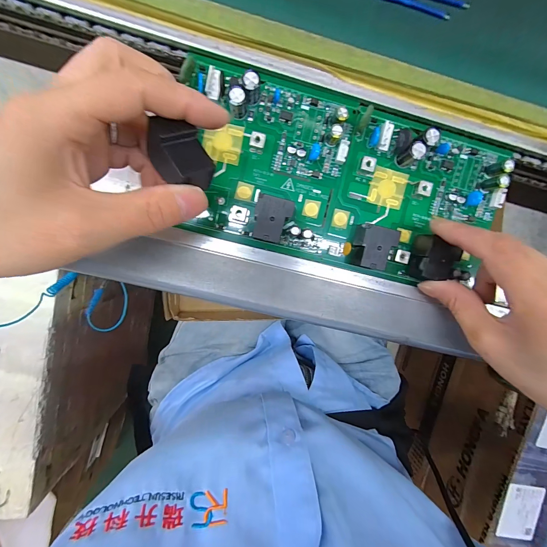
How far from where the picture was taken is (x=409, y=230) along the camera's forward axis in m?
0.225

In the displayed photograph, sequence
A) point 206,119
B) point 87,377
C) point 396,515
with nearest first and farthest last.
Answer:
point 206,119
point 396,515
point 87,377

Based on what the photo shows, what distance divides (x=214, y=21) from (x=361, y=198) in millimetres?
157

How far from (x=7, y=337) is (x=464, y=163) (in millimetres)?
639

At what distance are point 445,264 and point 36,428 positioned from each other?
63.4cm

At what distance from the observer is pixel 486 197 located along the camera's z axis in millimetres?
227

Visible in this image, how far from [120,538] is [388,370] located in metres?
0.349

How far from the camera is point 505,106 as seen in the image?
205mm

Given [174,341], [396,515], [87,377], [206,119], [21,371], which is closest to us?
[206,119]

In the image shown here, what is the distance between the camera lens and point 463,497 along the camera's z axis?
46.2 centimetres

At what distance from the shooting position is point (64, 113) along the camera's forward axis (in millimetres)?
106

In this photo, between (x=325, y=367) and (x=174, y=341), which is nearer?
(x=325, y=367)

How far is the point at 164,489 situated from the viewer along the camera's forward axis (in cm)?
17.0

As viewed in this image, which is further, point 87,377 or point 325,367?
point 87,377

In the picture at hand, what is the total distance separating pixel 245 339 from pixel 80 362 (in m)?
0.391

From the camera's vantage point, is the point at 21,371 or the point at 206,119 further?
the point at 21,371

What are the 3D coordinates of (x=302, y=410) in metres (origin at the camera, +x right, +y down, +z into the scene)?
(0.025, 0.121, 0.248)

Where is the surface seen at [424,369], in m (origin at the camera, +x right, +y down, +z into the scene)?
(0.346, 0.221, 0.642)

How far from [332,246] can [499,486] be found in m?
0.477

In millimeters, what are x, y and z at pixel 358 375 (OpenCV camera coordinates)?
(117, 140, 387)

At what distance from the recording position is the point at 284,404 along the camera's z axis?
0.825ft

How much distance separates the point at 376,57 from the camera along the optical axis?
19.8 centimetres

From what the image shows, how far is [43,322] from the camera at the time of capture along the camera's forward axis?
436 millimetres
